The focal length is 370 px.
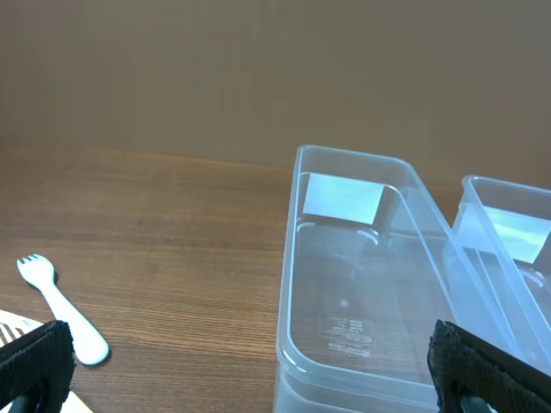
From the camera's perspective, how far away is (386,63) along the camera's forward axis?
0.55 metres

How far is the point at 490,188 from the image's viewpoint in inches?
16.72

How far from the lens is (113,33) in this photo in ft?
1.71

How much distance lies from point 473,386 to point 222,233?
37.1 centimetres

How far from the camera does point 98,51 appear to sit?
531 millimetres

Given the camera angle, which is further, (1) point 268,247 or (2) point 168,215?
(2) point 168,215

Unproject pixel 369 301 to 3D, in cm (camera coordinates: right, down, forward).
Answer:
(9.1, 9.2, 36.9)

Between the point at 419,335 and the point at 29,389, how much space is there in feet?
1.08

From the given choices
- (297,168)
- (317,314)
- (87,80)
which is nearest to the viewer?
(317,314)

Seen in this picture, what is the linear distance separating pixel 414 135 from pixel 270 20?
0.947 ft

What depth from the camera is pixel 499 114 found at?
0.60 metres

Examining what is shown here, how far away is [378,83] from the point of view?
569 millimetres

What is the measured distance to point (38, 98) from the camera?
56.1 centimetres

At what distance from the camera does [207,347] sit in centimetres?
29.4

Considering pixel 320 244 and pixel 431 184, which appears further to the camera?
pixel 431 184

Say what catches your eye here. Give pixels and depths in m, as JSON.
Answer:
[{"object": "forks", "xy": [59, 309], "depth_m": 0.299}]

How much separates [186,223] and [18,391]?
378 millimetres

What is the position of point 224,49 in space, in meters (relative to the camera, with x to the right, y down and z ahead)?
(-0.075, -0.228, 0.538)
